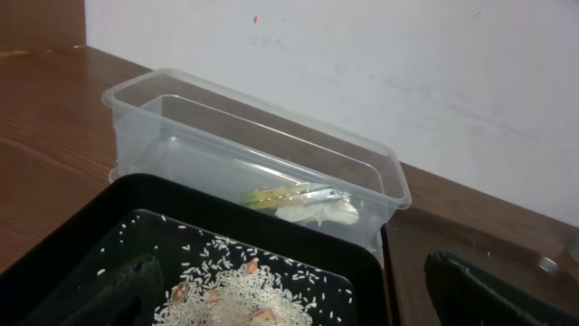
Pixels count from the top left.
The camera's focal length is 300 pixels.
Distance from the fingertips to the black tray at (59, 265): 8.4 inches.
